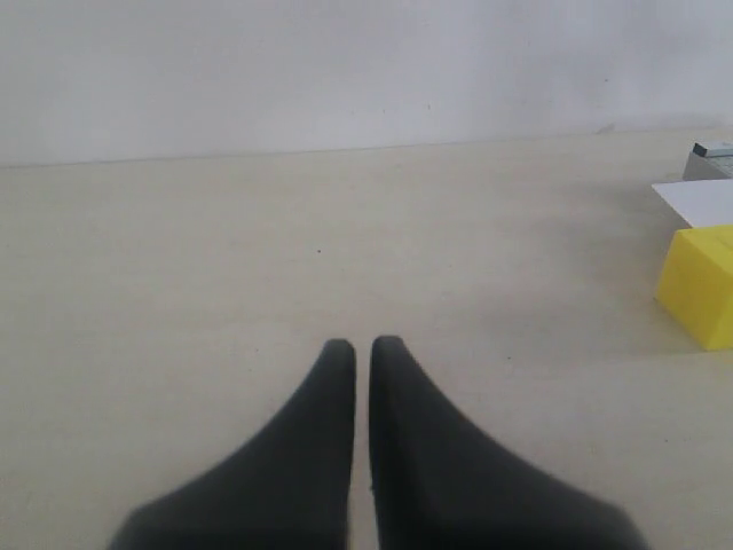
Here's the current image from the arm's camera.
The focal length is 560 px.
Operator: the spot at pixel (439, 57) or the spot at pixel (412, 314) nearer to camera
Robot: the spot at pixel (412, 314)
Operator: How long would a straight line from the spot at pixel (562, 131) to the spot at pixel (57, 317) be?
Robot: 58.6 centimeters
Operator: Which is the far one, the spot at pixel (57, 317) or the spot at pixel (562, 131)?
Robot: the spot at pixel (562, 131)
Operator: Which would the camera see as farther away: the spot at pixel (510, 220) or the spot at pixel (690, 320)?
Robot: the spot at pixel (510, 220)
